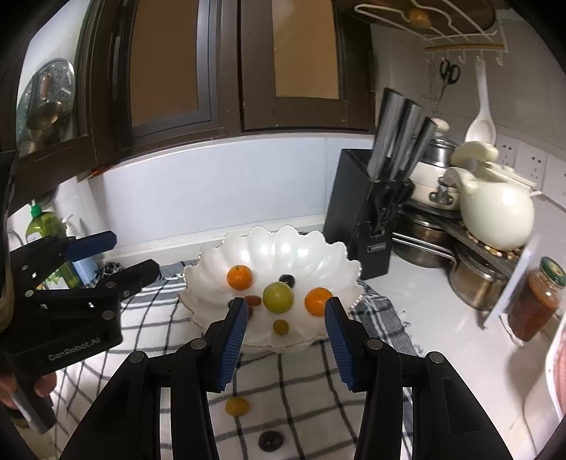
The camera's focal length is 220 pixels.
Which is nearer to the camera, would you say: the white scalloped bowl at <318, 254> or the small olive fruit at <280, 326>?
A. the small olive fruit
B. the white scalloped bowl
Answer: A. the small olive fruit
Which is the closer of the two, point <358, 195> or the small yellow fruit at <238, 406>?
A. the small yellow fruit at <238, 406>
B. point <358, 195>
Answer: A. the small yellow fruit at <238, 406>
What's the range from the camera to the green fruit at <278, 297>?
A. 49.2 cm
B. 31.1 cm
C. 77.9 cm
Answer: B. 31.1 cm
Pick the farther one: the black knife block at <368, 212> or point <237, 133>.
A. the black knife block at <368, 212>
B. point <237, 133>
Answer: B. point <237, 133>
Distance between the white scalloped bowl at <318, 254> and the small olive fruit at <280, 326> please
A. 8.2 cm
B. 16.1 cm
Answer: B. 16.1 cm
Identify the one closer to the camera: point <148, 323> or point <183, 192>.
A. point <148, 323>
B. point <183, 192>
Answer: A. point <148, 323>
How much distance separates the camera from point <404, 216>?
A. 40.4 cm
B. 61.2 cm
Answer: A. 40.4 cm
